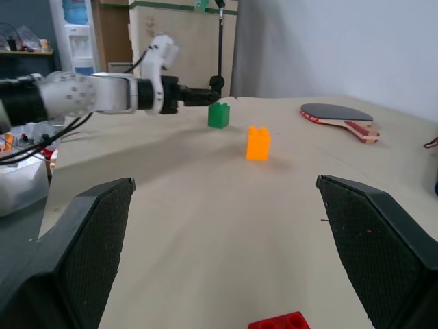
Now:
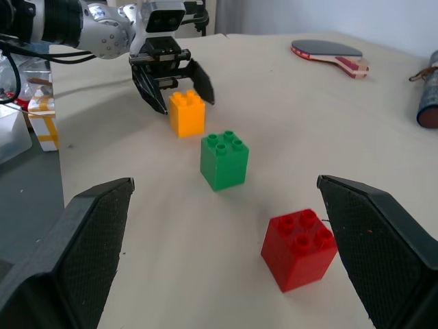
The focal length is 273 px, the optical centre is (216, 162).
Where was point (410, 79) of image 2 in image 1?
[425, 146]
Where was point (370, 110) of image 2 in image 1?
[381, 178]
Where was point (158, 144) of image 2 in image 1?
[147, 209]
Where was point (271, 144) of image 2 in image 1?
[268, 213]
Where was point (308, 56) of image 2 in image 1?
[317, 120]
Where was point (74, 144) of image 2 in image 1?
[63, 204]
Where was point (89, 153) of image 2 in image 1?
hidden
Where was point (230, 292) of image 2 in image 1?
out of view
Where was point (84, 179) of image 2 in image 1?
hidden
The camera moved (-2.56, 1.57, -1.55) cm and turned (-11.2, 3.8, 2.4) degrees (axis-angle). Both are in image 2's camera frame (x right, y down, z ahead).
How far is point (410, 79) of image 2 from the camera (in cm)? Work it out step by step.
Same point in image 1: (425, 146)
Lens distortion: small
With the camera's turn undone = (425, 146) rotated by (11.2, -3.8, -2.4) degrees = (402, 85)
Shift in x = 402 - 410 = -8 px, too small to triangulate
Depth ≈ 50.1 cm
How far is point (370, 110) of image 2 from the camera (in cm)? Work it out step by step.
Same point in image 1: (381, 178)
Lens distortion: small
With the camera's turn undone = (381, 178) rotated by (11.2, -3.8, -2.4) degrees = (358, 118)
Shift in x = 358 - 370 = -12 px
Pixels from centre = 358 - 216 = 142 px
Depth = (focal length * move right - pixels from centre * move ahead) / shift = (273 * (-2.56) - 142 * (-1.55)) / (-12) = (-698.88 - (-220.1)) / (-12) = -478.78 / (-12) = 39.9 cm
